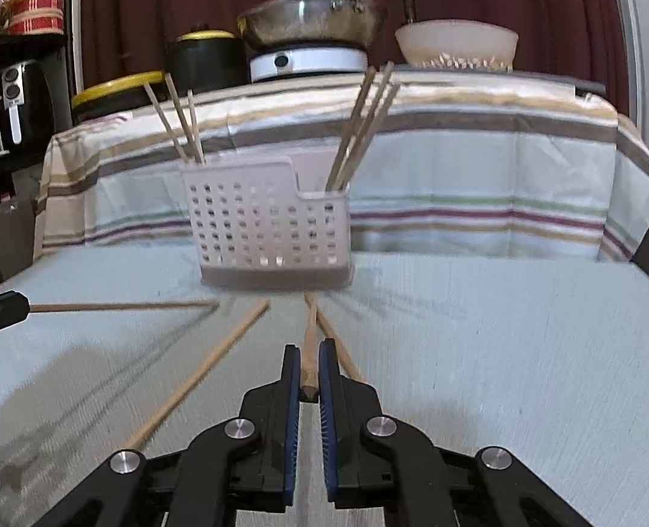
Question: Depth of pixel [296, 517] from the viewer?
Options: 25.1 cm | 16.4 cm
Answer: 16.4 cm

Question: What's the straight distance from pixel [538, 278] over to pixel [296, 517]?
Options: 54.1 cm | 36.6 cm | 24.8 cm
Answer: 36.6 cm

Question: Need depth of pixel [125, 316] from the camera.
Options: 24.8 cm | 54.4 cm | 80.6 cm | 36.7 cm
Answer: 36.7 cm

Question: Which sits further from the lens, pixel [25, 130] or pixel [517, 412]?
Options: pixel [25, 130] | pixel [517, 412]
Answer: pixel [25, 130]

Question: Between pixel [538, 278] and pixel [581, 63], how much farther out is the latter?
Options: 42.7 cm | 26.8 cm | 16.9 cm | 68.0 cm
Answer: 26.8 cm

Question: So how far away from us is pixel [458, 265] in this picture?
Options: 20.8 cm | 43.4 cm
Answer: 43.4 cm

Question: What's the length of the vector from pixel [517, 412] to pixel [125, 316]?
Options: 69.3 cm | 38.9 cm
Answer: 38.9 cm

